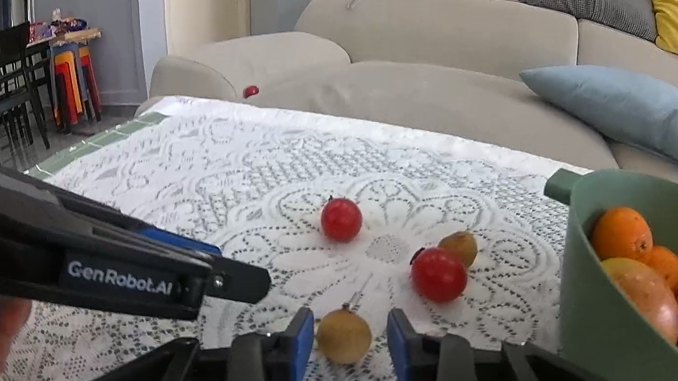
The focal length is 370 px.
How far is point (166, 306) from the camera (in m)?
0.100
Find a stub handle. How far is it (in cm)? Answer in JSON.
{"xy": [564, 186], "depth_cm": 16.4}
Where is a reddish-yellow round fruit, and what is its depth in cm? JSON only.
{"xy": [648, 297], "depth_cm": 13.1}
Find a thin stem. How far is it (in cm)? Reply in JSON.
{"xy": [354, 298], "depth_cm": 21.4}
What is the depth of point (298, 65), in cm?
91.3
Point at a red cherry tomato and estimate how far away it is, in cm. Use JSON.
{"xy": [340, 220], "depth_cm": 25.2}
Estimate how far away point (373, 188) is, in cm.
33.4
